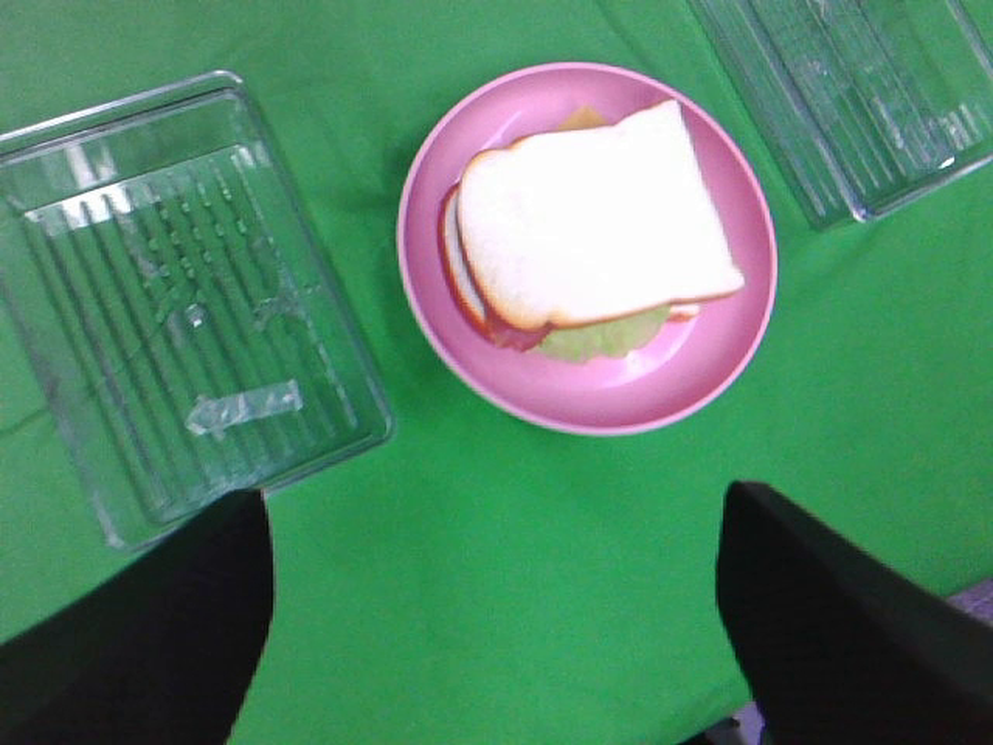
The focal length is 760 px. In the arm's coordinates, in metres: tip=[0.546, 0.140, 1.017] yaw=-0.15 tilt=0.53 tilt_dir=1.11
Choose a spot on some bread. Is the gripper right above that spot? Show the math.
Bread: at (587, 225)
Going straight down, the gripper lands at: (381, 471)
Error right in the image ≈ 0.094 m
Error up in the image ≈ 0.123 m
Image right, in the arm's axes = (cos(yaw), sin(yaw)) = (cos(-0.15), sin(-0.15)) = (0.989, -0.149)
Image up, in the arm's axes = (-sin(yaw), cos(yaw)) = (0.149, 0.989)
Move = error right × image right + error up × image up = 0.094 × (0.989, -0.149) + 0.123 × (0.149, 0.989) = (0.111, 0.108) m
Goal = tip + move = (0.546, 0.140) + (0.111, 0.108) = (0.657, 0.248) m
Distance to move = √(0.111² + 0.108²) = 0.155 m
Lined up (within 0.02 m)? 0.155 ≥ 0.02, so no
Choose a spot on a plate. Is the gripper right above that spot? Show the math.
Plate: at (643, 391)
Going straight down, the gripper lands at: (381, 471)
Error right in the image ≈ 0.140 m
Error up in the image ≈ 0.044 m
Image right, in the arm's axes = (cos(yaw), sin(yaw)) = (cos(-0.15), sin(-0.15)) = (0.989, -0.149)
Image up, in the arm's axes = (-sin(yaw), cos(yaw)) = (0.149, 0.989)
Move = error right × image right + error up × image up = 0.140 × (0.989, -0.149) + 0.044 × (0.149, 0.989) = (0.145, 0.023) m
Goal = tip + move = (0.546, 0.140) + (0.145, 0.023) = (0.691, 0.163) m
Distance to move = √(0.145² + 0.023²) = 0.147 m
Lined up (within 0.02 m)? 0.147 ≥ 0.02, so no
